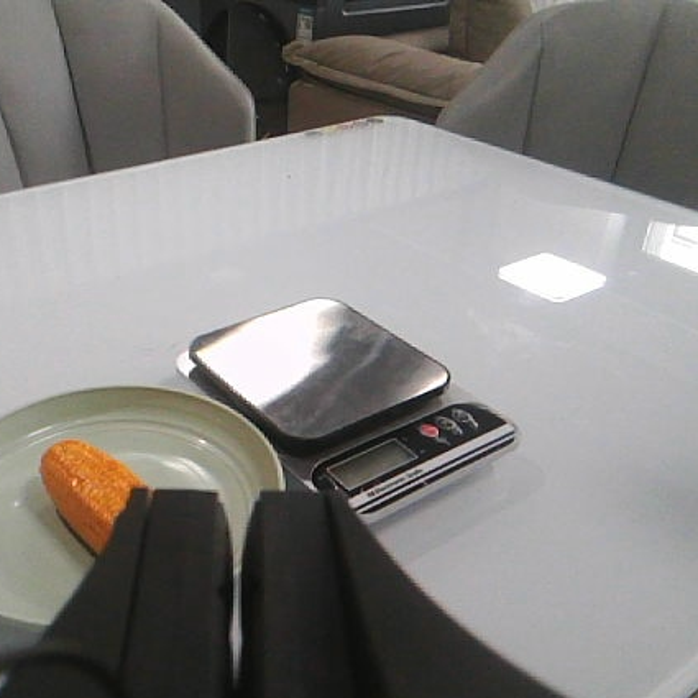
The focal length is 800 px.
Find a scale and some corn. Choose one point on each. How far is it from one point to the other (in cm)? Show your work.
Scale: pixel (363, 417), depth ≈ 49.2 cm
Corn: pixel (91, 485), depth ≈ 42.7 cm
Gap in the image plane ≈ 15.8 cm
Depth gap = 49.2 - 42.7 = 6.5 cm
Straight-line distance = √(gap in the image plane² + depth gap²) = √(15.8² + 6.5²) = 17.1 cm
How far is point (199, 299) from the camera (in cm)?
70.2
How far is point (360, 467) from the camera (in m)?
0.473
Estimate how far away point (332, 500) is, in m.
0.108
